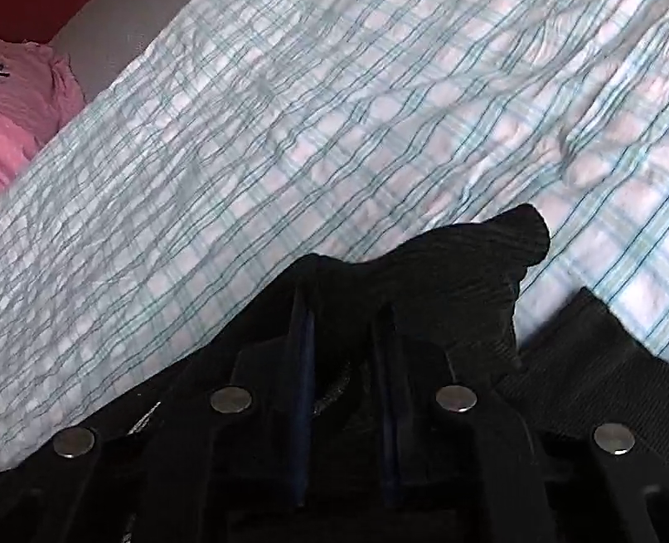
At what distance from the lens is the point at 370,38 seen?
0.413m

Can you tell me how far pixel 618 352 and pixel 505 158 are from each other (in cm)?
13.9

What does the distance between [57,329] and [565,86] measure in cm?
49.7

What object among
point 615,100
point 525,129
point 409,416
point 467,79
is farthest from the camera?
point 467,79

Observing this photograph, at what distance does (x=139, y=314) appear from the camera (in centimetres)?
40.8

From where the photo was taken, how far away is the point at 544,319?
8.58 inches

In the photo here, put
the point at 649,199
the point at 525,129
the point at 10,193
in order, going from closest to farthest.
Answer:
1. the point at 649,199
2. the point at 525,129
3. the point at 10,193

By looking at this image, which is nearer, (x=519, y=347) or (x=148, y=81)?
(x=519, y=347)

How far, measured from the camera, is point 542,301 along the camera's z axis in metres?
0.222

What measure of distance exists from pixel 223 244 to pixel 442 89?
20.0 centimetres

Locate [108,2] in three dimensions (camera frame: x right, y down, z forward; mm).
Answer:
(-1035, -1164, 1895)

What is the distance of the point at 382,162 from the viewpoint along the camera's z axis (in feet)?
1.114

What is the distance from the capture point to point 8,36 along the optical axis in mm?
2562

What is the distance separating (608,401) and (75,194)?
0.606 m

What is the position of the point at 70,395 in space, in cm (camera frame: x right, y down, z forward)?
(-23.4, 12.1, 40.9)

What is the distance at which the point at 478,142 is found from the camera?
0.300 meters

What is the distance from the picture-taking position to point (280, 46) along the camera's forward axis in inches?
19.29

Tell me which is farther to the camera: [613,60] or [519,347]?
[613,60]

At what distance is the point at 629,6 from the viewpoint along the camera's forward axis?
0.258 metres

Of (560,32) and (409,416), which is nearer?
(409,416)

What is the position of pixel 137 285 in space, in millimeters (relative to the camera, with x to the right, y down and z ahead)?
(-173, 17, 429)

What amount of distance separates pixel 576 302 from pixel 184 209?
13.47 inches

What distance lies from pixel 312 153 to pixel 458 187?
0.137m
